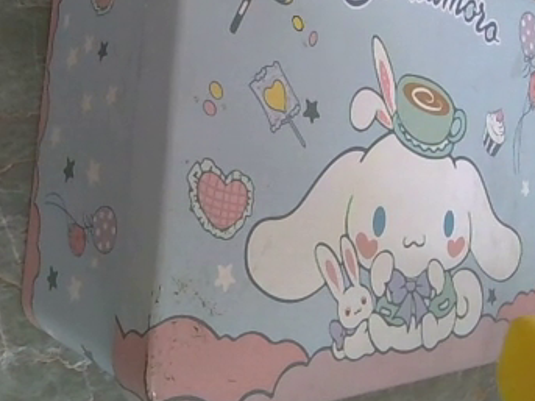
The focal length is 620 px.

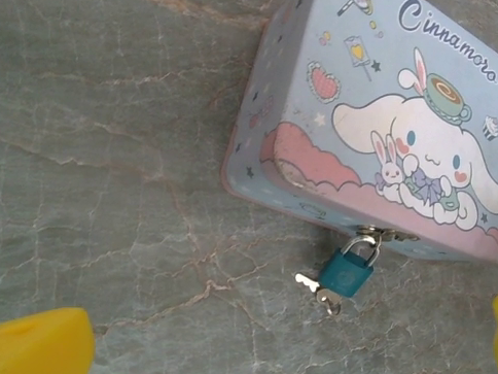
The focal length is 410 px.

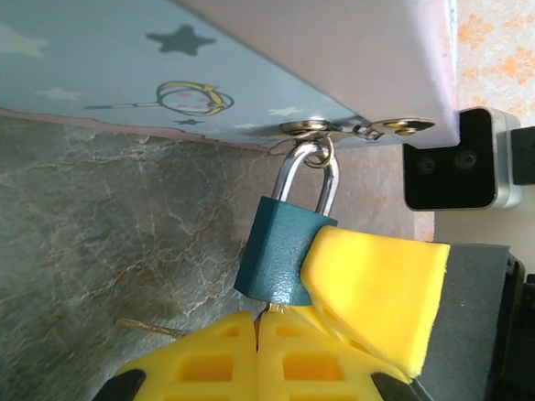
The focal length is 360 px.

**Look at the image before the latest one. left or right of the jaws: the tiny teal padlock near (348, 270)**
Looks like right.

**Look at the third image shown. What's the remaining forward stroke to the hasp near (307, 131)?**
Approximately 1.0 cm.

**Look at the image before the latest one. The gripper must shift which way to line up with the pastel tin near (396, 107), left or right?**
Right, as far as I can tell.

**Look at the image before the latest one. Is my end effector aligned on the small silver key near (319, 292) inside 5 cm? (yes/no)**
No.

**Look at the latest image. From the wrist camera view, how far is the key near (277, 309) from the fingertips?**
Looks like 0.8 cm.

